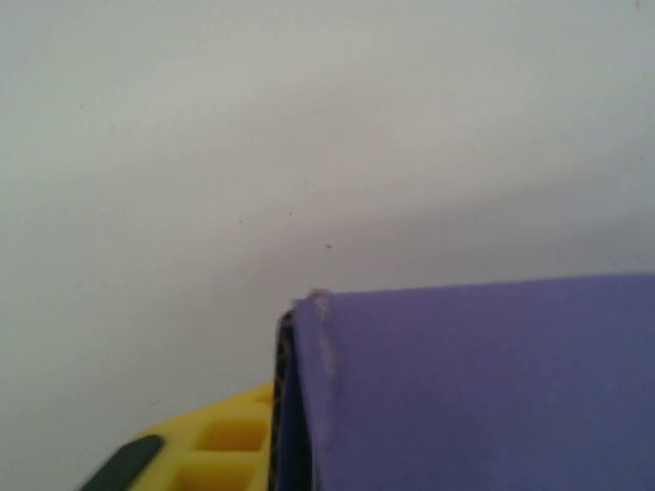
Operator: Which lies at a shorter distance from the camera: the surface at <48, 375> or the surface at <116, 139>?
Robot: The surface at <48, 375> is the nearer one.
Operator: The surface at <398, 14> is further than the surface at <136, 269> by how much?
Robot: 7.6 cm more distance.
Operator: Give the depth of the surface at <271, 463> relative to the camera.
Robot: Estimated at 5.7 cm.
